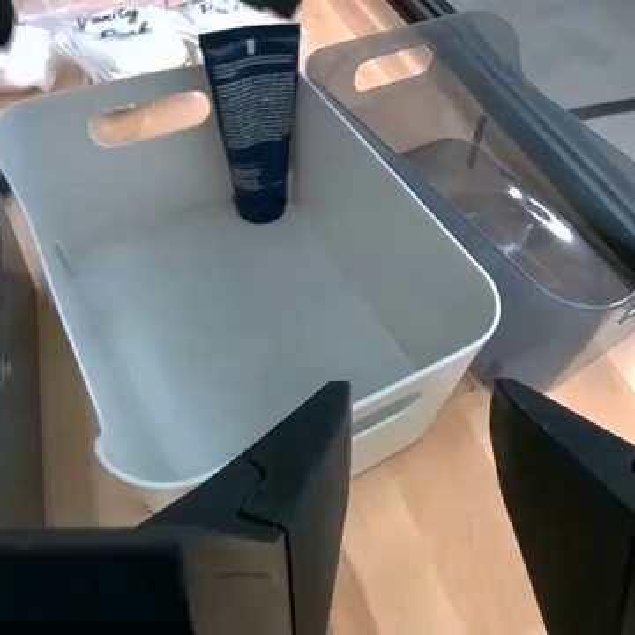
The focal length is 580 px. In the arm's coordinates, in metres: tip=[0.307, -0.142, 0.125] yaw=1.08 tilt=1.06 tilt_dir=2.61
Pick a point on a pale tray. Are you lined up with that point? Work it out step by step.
Pale tray: at (417, 381)
Where the gripper would land, going straight down: (378, 598)
Offset right in the image ~ 0.006 m
Offset up in the image ~ 0.044 m
Image right, in the arm's axes = (cos(yaw), sin(yaw)) = (cos(1.08), sin(1.08)) = (0.471, 0.882)
Image up, in the arm's axes = (-sin(yaw), cos(yaw)) = (-0.882, 0.471)
Move = offset right * image right + offset up * image up = 0.006 * (0.471, 0.882) + 0.044 * (-0.882, 0.471) = (-0.036, 0.026) m
New position = tip + move = (0.307, -0.142) + (-0.036, 0.026) = (0.271, -0.116) m
Length of the move = sqrt((-0.036)**2 + 0.026**2) = 0.044 m
Lined up (within 0.02 m)? 0.044 >= 0.02, so no
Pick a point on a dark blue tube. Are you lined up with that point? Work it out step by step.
Dark blue tube: at (251, 122)
Where the gripper would land, going straight down: (378, 598)
Offset right in the image ~ -0.068 m
Offset up in the image ~ 0.191 m
Image right, in the arm's axes = (cos(yaw), sin(yaw)) = (cos(1.08), sin(1.08)) = (0.471, 0.882)
Image up, in the arm's axes = (-sin(yaw), cos(yaw)) = (-0.882, 0.471)
Move = offset right * image right + offset up * image up = -0.068 * (0.471, 0.882) + 0.191 * (-0.882, 0.471) = (-0.200, 0.030) m
New position = tip + move = (0.307, -0.142) + (-0.200, 0.030) = (0.107, -0.112) m
Length of the move = sqrt((-0.200)**2 + 0.030**2) = 0.202 m
Lined up (within 0.02 m)? 0.202 >= 0.02, so no
